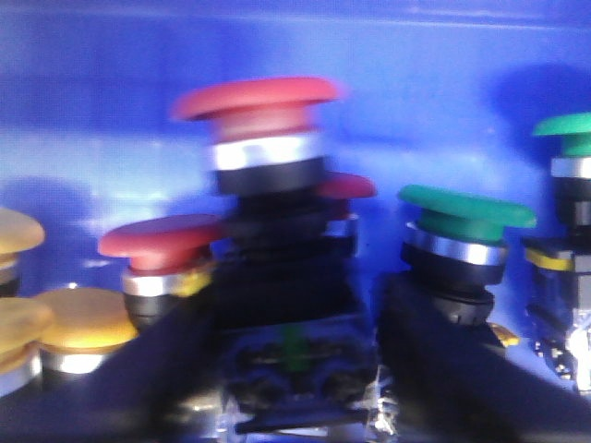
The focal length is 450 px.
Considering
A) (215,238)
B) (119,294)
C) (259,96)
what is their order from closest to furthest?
(259,96) → (215,238) → (119,294)

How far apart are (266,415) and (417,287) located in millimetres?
55

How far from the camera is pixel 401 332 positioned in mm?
93

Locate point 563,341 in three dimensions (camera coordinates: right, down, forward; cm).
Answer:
(7.8, 4.1, 13.4)

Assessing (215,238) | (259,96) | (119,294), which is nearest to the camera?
(259,96)

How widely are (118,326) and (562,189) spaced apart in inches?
5.41

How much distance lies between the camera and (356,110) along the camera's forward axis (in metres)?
0.157

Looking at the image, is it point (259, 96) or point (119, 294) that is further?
point (119, 294)

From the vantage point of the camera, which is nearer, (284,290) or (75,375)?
(284,290)

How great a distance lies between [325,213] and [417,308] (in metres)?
0.029

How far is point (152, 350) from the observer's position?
80 millimetres

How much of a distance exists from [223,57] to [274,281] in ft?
0.296

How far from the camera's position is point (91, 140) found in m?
0.160

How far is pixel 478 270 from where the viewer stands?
0.414 ft

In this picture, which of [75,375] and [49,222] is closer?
[75,375]

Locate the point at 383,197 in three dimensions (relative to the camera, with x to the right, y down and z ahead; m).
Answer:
(0.030, -0.001, 0.156)

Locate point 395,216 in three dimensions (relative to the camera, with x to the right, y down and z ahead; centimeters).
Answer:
(3.4, 0.5, 15.5)

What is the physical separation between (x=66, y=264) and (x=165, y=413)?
4.24 inches

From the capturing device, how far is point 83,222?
0.526 feet

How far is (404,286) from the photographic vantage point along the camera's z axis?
11.0cm

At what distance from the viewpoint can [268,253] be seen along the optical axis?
0.343 ft

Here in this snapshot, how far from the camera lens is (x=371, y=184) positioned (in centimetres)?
12.8

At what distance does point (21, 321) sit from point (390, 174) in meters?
0.115
